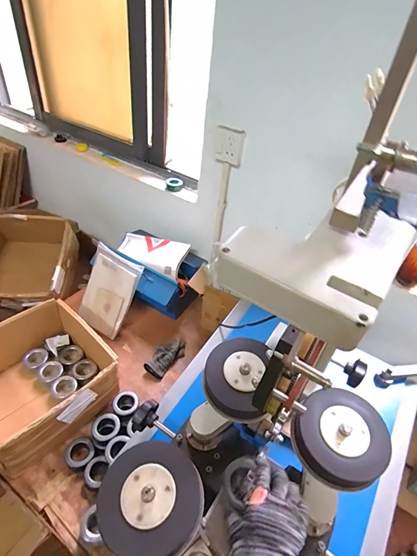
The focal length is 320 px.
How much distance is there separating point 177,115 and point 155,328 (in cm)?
79.1

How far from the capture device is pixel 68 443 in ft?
2.657

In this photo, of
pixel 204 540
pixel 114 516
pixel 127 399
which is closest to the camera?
pixel 114 516

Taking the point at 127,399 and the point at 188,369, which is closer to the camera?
the point at 188,369

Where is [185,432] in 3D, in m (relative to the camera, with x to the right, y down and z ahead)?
(-0.044, 0.298, 0.610)

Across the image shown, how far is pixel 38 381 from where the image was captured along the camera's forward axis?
929mm

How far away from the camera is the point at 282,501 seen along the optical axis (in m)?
0.419

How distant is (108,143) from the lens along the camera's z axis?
1625mm

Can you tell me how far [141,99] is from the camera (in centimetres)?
115.0

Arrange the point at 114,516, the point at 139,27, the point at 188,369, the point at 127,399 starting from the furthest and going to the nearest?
1. the point at 139,27
2. the point at 127,399
3. the point at 188,369
4. the point at 114,516

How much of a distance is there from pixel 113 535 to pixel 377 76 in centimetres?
56.2

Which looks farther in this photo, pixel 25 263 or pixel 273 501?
pixel 25 263

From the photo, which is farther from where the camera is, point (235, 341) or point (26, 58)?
point (26, 58)

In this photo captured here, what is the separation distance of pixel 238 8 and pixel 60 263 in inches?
37.81

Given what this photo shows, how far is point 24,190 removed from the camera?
4.992ft

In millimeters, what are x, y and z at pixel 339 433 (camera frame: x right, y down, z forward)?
(194, 231, 470)

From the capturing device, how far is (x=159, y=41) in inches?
40.22

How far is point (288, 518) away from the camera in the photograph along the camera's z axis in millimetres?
409

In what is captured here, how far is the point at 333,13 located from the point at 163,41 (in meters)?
0.535

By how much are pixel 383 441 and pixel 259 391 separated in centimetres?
21.2

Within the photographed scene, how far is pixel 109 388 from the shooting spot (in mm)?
857

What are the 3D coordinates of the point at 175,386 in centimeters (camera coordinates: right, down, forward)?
(-7.8, 25.7, 75.1)

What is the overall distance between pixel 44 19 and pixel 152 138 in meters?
0.581
